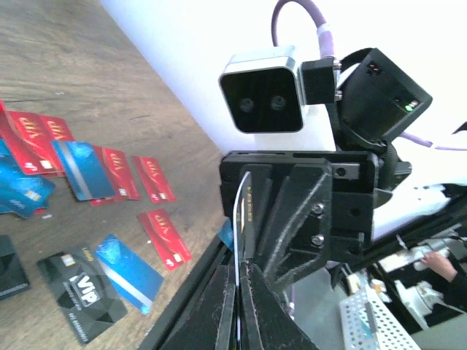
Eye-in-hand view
Flicking between left and right images of a stereo camera here, which would appear to jump more: the red VIP card at <155, 181> or the black VIP card at <90, 302>?

The black VIP card.

Scanning the photo bottom row first and moving up, which gets encountered earlier, the red VIP card at <155, 181> or the black VIP card at <90, 302>?

The black VIP card.

Is the strip of image to the left of the black VIP card at <90, 302> narrower than the strip to its right?

Yes.

Reading the picture downward from its upper edge, which comes last, the red VIP card at <155, 181> or the blue card at <135, 280>?

The blue card.

